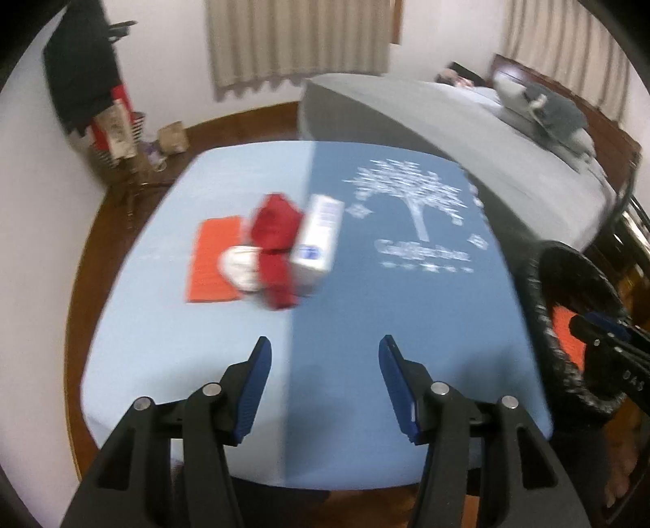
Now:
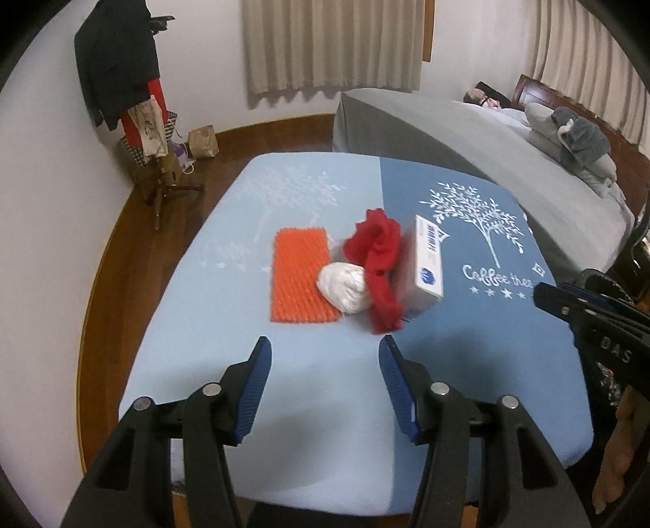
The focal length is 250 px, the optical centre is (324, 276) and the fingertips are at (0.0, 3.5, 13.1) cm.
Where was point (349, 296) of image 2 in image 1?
[243, 275]
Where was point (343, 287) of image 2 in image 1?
[233, 267]
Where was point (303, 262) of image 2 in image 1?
[216, 248]
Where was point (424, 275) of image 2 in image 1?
[307, 251]
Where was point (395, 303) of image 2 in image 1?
[286, 279]
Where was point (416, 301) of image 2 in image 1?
[302, 277]
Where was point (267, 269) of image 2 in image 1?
[190, 256]
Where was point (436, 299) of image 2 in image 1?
[321, 273]
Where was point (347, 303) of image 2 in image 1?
[242, 281]
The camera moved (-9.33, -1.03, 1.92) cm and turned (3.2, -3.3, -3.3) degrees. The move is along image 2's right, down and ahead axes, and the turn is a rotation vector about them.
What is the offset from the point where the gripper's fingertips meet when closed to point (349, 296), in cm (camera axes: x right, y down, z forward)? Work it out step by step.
Match in image 1: (243, 275)
Lens distortion: small
Without the rotation = (243, 275) rotated by (-3.2, 3.3, 3.3) degrees = (258, 285)
Parallax in x = 258 − 349 = -91 px
Pixels from centre = 258 − 324 = -66 px
Depth = (focal length × move right − pixels from centre × move ahead) / parallax = (250 × (-9.33) − (-66) × 1.92) / (-91) = (-2332.5 − (-126.72)) / (-91) = -2205.78 / (-91) = 24.2 cm
Right of the camera = (x − centre x) × depth / focal length = (349 − 324) × 24.2 / 250 = 2.4 cm
Down from the camera = (y − centre y) × depth / focal length = (296 − 276) × 24.2 / 250 = 1.9 cm
From the fingertips = (right, down, depth) − fingertips = (2.4, 1.9, 24.2) − (0.0, 3.5, 13.1) = (2.4, -1.6, 11.1) cm
Is that point where the fingertips would close? no
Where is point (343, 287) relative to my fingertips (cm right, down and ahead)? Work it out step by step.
Match in image 1: (233, 267)
Lens distortion: small
Without the rotation = (233, 267) rotated by (-3.2, 3.3, 3.3) degrees = (249, 276)
Parallax in x = 249 − 343 = -94 px
Pixels from centre = 249 − 324 = -75 px
Depth = (focal length × move right − pixels from centre × move ahead) / parallax = (250 × (-9.33) − (-75) × 1.92) / (-94) = (-2332.5 − (-144)) / (-94) = -2188.5 / (-94) = 23.3 cm
Right of the camera = (x − centre x) × depth / focal length = (343 − 324) × 23.3 / 250 = 1.8 cm
Down from the camera = (y − centre y) × depth / focal length = (287 − 276) × 23.3 / 250 = 1.0 cm
From the fingertips = (right, down, depth) − fingertips = (1.8, 1.0, 23.3) − (0.0, 3.5, 13.1) = (1.8, -2.5, 10.2) cm
Is that point where the fingertips would close? no
